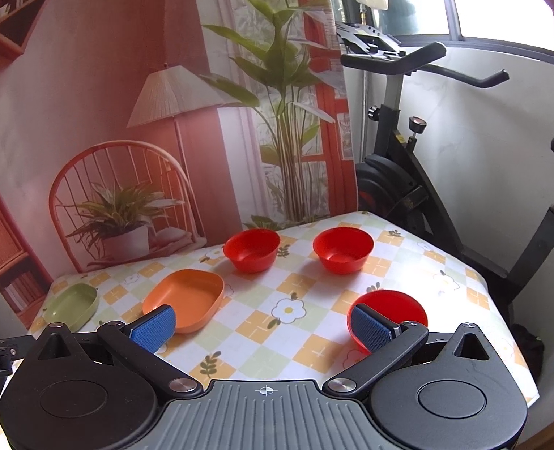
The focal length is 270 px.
Prompt: From where the camera is, is point <99, 355> the more distant one compared to point <264, 209>? (Y/N)
Response: N.

Prompt: the depth at point <308, 349> in metres?
Response: 0.376

Prompt: How much extra distance from the camera does point <462, 71> have compared with point <137, 293> in metres?
Response: 0.134

Prompt: Estimate, in the real 3D scene, the distance from point <103, 344> to point <137, 293>. Report lengths in metres.
Response: 0.544

Prompt: dist point <308, 349> to point <99, 355> in metres?
Response: 0.353

Prompt: Estimate the camera's range to point <103, 344>. Report lengths in metres.
Response: 0.070

